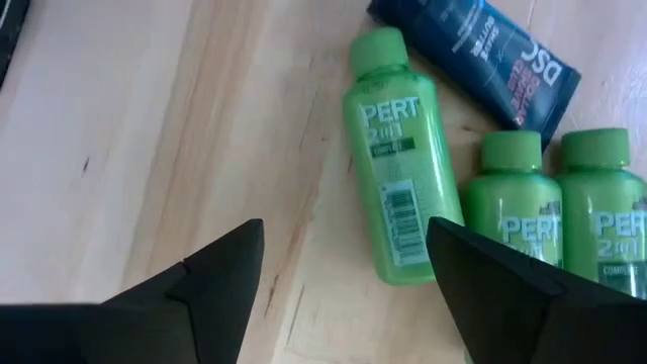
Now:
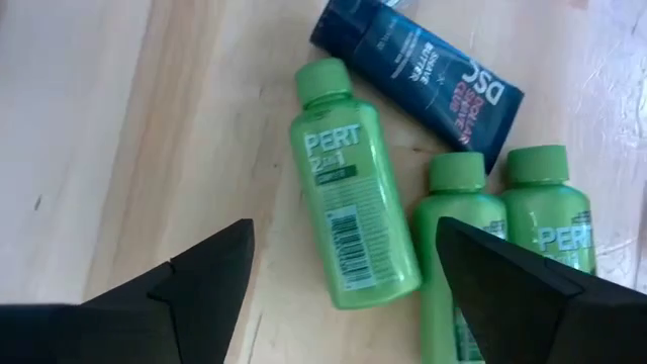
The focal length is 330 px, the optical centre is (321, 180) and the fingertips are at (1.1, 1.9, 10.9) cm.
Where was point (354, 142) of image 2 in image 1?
[412, 114]
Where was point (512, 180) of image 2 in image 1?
[567, 163]
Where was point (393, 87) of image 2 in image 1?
[452, 61]
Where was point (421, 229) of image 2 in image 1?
[472, 207]
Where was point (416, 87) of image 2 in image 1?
[475, 62]
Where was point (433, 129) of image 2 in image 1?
[486, 108]
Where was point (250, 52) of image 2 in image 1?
[301, 19]
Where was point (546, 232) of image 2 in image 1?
[604, 216]
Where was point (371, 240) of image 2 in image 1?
[425, 215]
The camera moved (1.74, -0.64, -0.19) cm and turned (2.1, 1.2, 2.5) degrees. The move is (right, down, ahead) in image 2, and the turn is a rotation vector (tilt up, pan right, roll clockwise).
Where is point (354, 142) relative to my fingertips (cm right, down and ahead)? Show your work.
Same point in image 1: (412, 114)
Lens distortion: small
With the camera's turn undone = (412, 114) rotated by (-2.1, -1.2, -2.5) degrees = (401, 123)
Parallax in x = 401 - 354 = 47 px
Pixels from centre = 401 - 321 = 80 px
Depth = (focal length * move right - pixels from centre * move ahead) / parallax = (330 * 1.74 - 80 * (-0.19)) / 47 = (574.2 - (-15.2)) / 47 = 589.4 / 47 = 12.5 cm
Right of the camera = (x - centre x) * depth / focal length = (354 - 321) * 12.5 / 330 = 1.2 cm
Down from the camera = (y - centre y) * depth / focal length = (142 - 180) * 12.5 / 330 = -1.4 cm
Offset = (right, down, depth) - fingertips = (1.2, -1.4, 12.5) - (1.1, 1.9, 10.9) = (0.1, -3.3, 1.6) cm
Would the fingertips close on that exact spot? no
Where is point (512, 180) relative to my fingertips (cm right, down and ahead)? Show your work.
Same point in image 1: (567, 163)
Lens distortion: small
With the camera's turn undone = (567, 163) rotated by (-2.1, -1.2, -2.5) degrees = (555, 165)
Parallax in x = 555 - 512 = 43 px
Pixels from centre = 555 - 321 = 234 px
Depth = (focal length * move right - pixels from centre * move ahead) / parallax = (330 * 1.74 - 234 * (-0.19)) / 43 = (574.2 - (-44.46)) / 43 = 618.66 / 43 = 14.4 cm
Right of the camera = (x - centre x) * depth / focal length = (512 - 321) * 14.4 / 330 = 8.3 cm
Down from the camera = (y - centre y) * depth / focal length = (180 - 180) * 14.4 / 330 = 0.0 cm
Offset = (right, down, depth) - fingertips = (8.3, 0.0, 14.4) - (1.1, 1.9, 10.9) = (7.2, -1.9, 3.5) cm
Would the fingertips close on that exact spot? no
